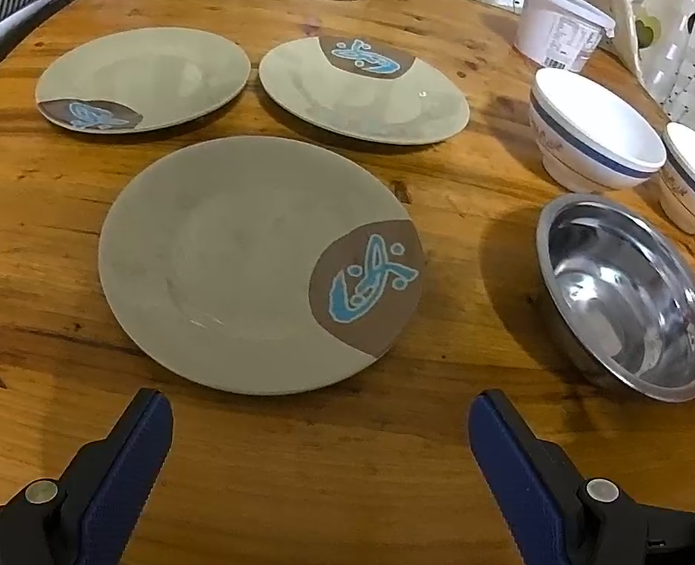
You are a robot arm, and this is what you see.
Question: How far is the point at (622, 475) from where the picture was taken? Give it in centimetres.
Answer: I'd estimate 18.4 centimetres.

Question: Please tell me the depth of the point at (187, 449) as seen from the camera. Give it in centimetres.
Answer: Estimated at 15.8 centimetres.

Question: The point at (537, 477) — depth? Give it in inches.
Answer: It's roughly 3.1 inches from the lens.

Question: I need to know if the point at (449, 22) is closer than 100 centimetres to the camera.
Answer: Yes

